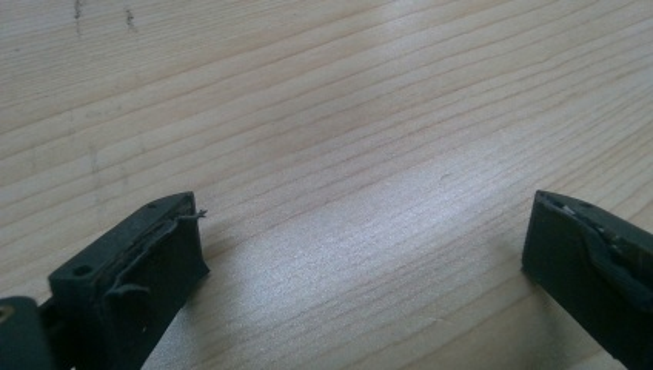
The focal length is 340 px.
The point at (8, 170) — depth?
11.6 centimetres
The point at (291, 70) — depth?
13.5 centimetres
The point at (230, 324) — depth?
9.6 centimetres
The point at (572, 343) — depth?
9.3 centimetres
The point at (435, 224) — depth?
10.8 centimetres
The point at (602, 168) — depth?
11.6 centimetres
